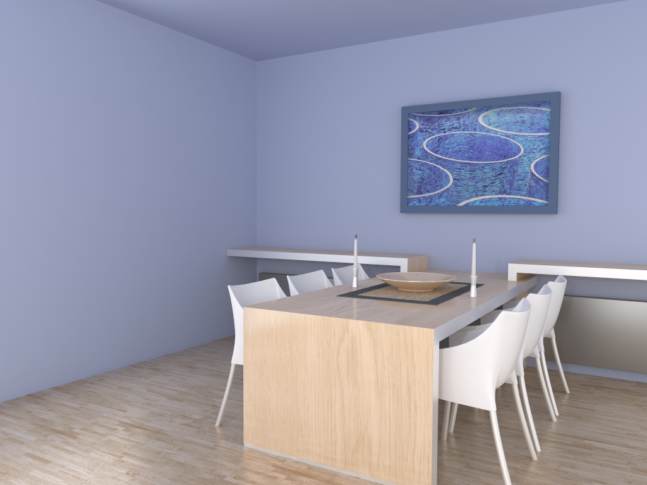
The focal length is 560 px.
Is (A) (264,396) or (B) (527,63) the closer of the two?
(A) (264,396)

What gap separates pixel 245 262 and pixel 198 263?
669 mm

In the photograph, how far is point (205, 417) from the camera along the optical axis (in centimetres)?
327

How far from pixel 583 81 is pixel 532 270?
1457 millimetres

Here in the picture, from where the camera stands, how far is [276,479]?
2510mm

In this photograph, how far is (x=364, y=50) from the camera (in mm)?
4991

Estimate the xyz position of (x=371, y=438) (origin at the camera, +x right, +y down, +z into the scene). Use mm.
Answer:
(215, 871, 2488)

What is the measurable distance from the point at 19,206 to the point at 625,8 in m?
4.31

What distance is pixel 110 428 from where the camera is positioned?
10.1 ft

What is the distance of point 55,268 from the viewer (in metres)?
3.79

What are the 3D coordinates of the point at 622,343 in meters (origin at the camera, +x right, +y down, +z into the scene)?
(2.12, 0.71, 3.97)

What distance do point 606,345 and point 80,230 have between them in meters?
3.84

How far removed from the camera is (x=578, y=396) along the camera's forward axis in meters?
3.68

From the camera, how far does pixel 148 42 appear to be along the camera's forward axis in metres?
4.42

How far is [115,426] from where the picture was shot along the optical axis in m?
3.12

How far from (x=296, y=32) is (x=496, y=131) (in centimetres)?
184

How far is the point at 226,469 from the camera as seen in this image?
261 centimetres

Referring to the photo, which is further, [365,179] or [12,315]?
[365,179]

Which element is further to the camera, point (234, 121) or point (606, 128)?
point (234, 121)

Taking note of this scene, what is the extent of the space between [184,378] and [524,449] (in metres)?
2.33

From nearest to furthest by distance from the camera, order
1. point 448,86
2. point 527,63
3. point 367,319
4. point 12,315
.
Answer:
point 367,319, point 12,315, point 527,63, point 448,86

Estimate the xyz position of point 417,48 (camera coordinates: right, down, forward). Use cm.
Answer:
(79, -164, 474)

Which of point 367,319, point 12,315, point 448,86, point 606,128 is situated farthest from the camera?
point 448,86
